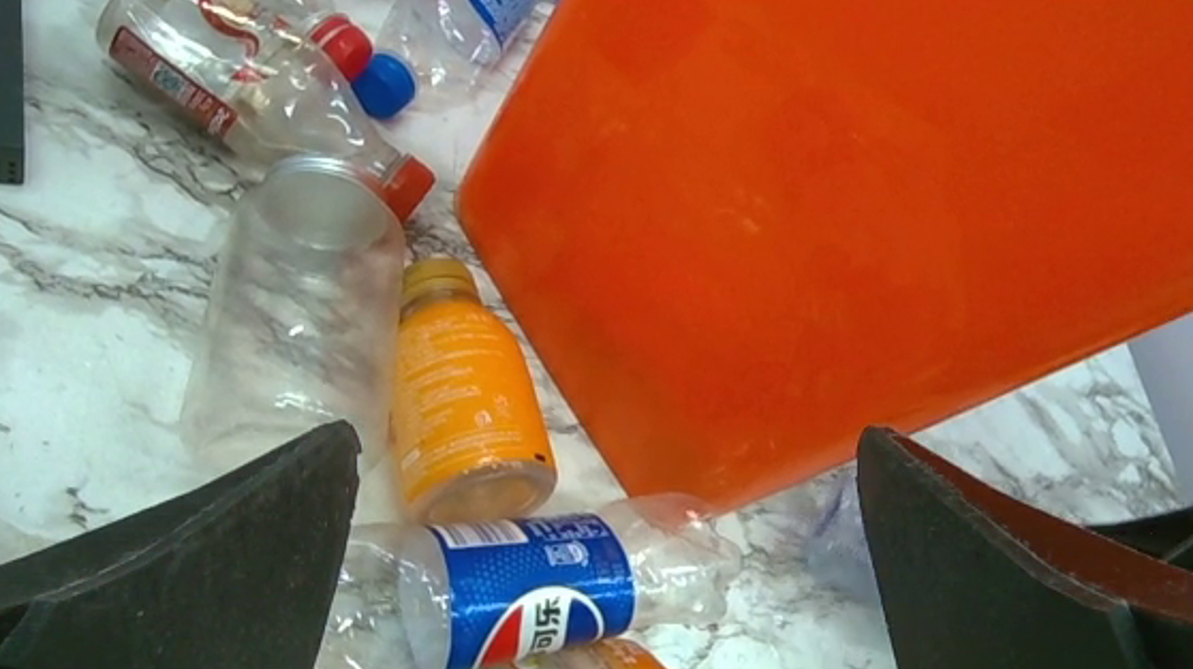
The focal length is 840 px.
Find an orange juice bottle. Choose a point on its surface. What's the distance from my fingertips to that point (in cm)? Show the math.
Where the fingertips would meet: pixel (606, 446), depth ≈ 14.9 cm
Orange juice bottle: pixel (473, 445), depth ≈ 32.4 cm
Ahead = object depth − fingertip depth = 32.4 − 14.9 = 17.5 cm
Right of the fingertips ≈ -5.9 cm
Down from the fingertips ≈ 2.2 cm
Straight-line distance = √(ahead² + right² + down²) = √(17.5² + (-5.9)² + 2.2²) = 18.6 cm
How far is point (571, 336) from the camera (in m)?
0.41
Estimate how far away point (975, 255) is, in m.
0.26
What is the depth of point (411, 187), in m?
0.40
